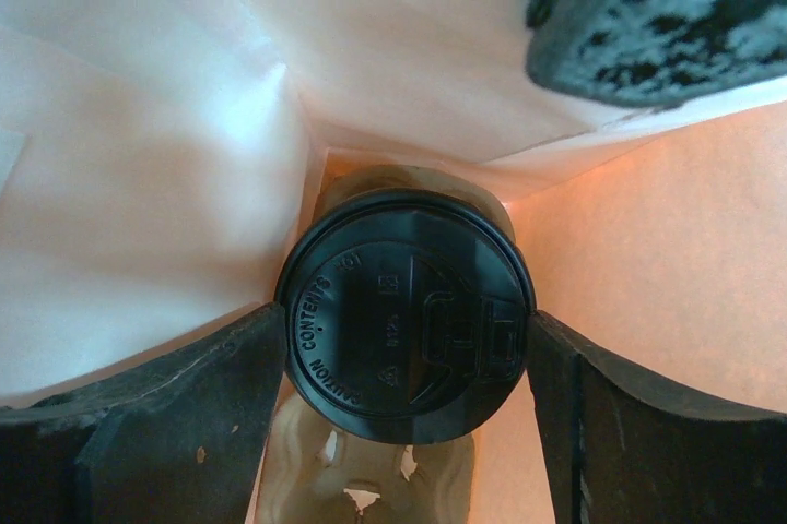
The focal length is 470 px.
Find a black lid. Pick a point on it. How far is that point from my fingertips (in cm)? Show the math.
Where the fingertips would meet: pixel (403, 316), depth ≈ 14.9 cm
Black lid: pixel (406, 294), depth ≈ 14.7 cm
Forward = object depth - fingertip depth = 14.7 - 14.9 = -0.2 cm
Right of the fingertips ≈ 0.1 cm
Down from the fingertips ≈ -0.7 cm
Total distance = sqrt(forward^2 + right^2 + down^2) = sqrt((-0.2)^2 + 0.1^2 + (-0.7)^2) = 0.7 cm
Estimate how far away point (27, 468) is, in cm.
5.4
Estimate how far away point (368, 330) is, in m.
0.148
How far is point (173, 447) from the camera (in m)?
0.083
